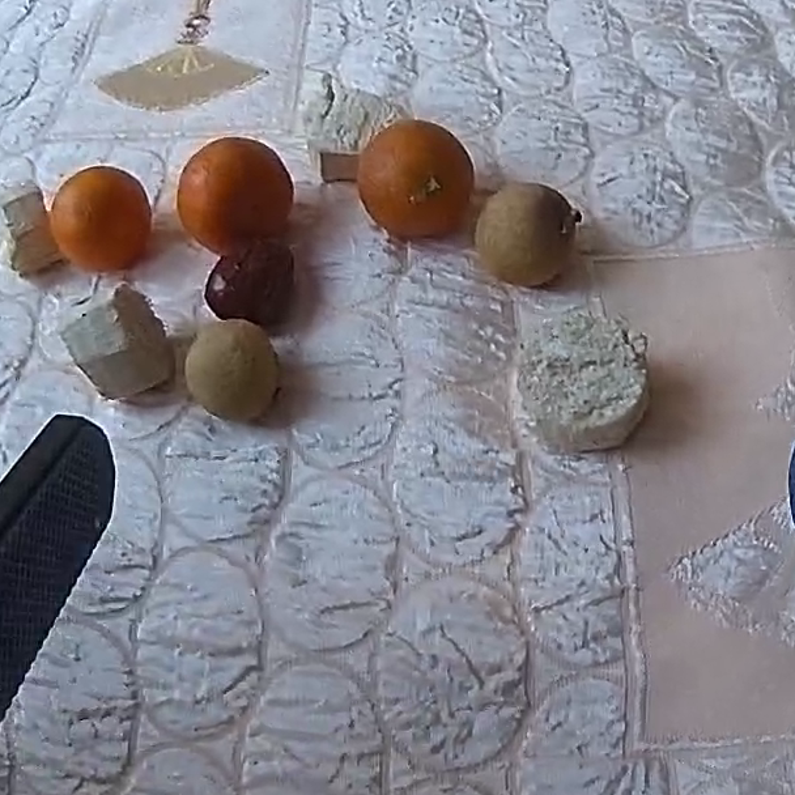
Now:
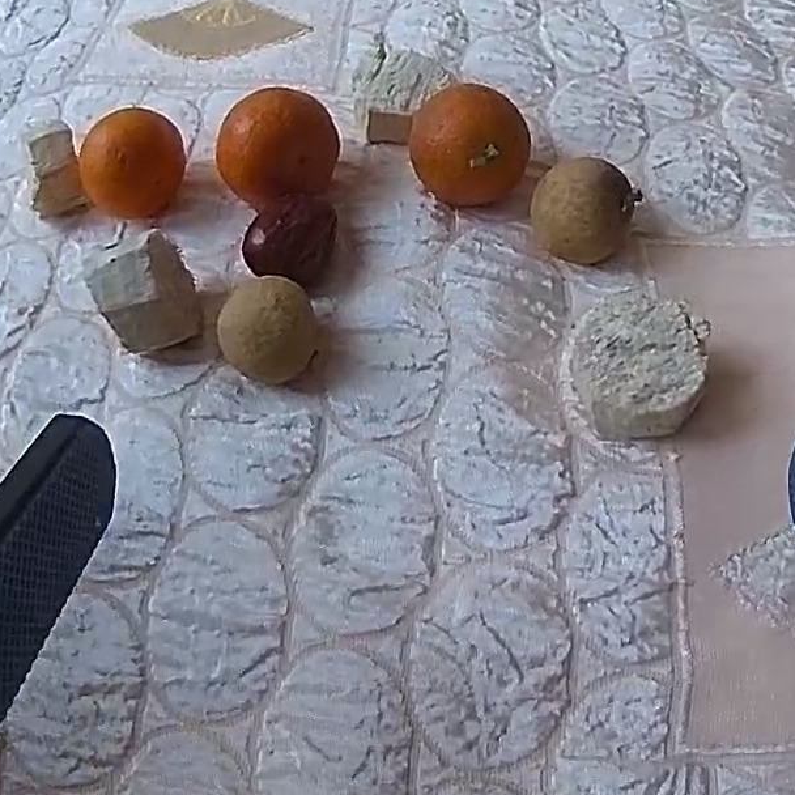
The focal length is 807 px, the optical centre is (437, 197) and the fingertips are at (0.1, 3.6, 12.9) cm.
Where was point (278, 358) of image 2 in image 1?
[242, 397]
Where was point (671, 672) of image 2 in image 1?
[625, 673]
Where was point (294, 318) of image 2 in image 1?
[254, 358]
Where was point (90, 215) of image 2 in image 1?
[66, 270]
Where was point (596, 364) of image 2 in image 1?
[538, 383]
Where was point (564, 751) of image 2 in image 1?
[526, 750]
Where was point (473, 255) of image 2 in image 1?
[424, 285]
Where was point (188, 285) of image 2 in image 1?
[158, 332]
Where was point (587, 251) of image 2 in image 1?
[530, 275]
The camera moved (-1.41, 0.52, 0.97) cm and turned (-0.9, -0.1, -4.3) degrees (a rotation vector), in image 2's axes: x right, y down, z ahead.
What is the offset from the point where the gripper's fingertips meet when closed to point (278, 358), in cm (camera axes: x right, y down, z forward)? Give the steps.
Same point in image 1: (242, 397)
Lens distortion: too large to triangulate
Depth ~ 17.8 cm
Right of the camera ~ -3.6 cm
Down from the camera ~ 3.7 cm
Offset = (right, down, depth) - fingertips = (-3.6, 3.7, 17.8) - (0.1, 3.6, 12.9) = (-3.7, 0.1, 4.9) cm
If I closed now, would that point be between the fingertips? no
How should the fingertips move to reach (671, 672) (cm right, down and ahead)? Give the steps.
Same point in image 1: (625, 673)
Lens distortion: too large to triangulate
Depth ~ 13.2 cm
Right of the camera ~ 4.5 cm
Down from the camera ~ 9.2 cm
Offset = (right, down, depth) - fingertips = (4.5, 9.2, 13.2) - (0.1, 3.6, 12.9) = (4.4, 5.6, 0.3) cm
If I closed now, would that point be between the fingertips? no
